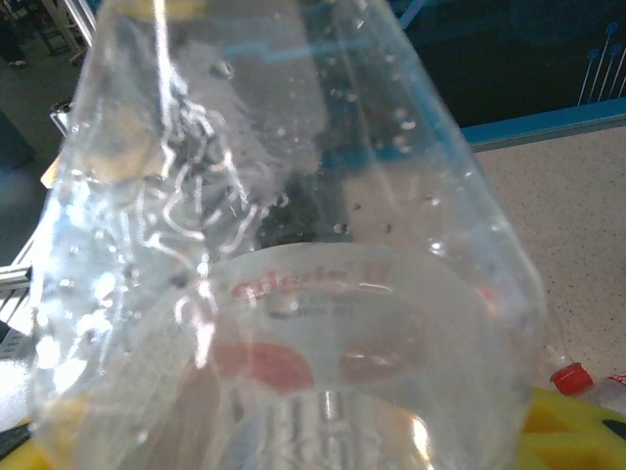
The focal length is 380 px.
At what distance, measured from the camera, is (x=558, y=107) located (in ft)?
2.43

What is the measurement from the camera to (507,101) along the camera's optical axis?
72.7cm

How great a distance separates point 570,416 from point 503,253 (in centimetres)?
49.8

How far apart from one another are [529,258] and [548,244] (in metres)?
0.04

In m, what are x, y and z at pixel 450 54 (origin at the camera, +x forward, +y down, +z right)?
(0.662, -0.322, 0.237)

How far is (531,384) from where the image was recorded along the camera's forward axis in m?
0.38

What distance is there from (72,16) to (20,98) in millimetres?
2947

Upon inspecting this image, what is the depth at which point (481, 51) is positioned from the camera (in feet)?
2.17

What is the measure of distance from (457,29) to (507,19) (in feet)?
0.27

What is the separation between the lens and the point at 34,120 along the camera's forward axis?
2.29 meters

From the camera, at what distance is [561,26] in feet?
2.10

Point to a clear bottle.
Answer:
[292,245]

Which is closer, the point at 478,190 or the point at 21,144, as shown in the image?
the point at 478,190

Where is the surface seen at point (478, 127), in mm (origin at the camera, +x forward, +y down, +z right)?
(762, -222, 329)

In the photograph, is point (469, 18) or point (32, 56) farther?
point (32, 56)

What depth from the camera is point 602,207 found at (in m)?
0.54

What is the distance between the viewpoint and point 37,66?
3224mm

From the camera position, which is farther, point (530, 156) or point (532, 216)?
point (530, 156)
